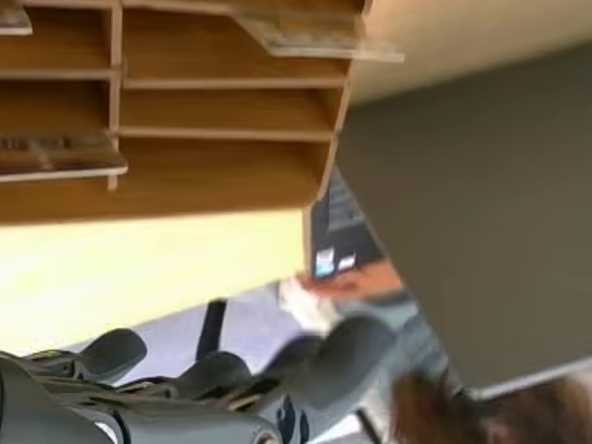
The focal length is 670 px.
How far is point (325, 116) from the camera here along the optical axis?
30.7 cm

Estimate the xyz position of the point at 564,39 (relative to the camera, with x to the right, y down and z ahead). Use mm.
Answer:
(192, -132, 506)

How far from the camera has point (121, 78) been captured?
0.245 meters

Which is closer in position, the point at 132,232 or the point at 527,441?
the point at 132,232

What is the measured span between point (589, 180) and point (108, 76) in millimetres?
272

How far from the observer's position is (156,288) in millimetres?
624

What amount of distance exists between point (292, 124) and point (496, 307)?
5.00 inches

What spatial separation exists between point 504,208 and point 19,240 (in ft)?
1.154

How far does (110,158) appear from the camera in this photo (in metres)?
0.237

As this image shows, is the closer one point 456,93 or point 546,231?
point 546,231

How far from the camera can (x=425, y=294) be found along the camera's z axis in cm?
33.2

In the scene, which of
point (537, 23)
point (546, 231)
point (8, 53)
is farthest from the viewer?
point (537, 23)

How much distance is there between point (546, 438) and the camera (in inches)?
34.63

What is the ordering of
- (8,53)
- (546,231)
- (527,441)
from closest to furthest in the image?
(8,53)
(546,231)
(527,441)

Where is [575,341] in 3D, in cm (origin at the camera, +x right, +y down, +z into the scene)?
(11.8, 5.1, 29.9)

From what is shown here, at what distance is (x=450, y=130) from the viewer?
447 millimetres

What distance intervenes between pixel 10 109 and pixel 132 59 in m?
0.051

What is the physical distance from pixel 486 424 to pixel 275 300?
1.115 ft

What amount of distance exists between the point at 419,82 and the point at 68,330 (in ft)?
1.314

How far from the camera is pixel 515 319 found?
314 millimetres

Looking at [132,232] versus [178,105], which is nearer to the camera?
[178,105]

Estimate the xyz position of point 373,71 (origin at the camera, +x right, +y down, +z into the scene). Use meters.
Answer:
(0.052, -0.103, 0.468)

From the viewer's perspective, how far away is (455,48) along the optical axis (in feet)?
1.562
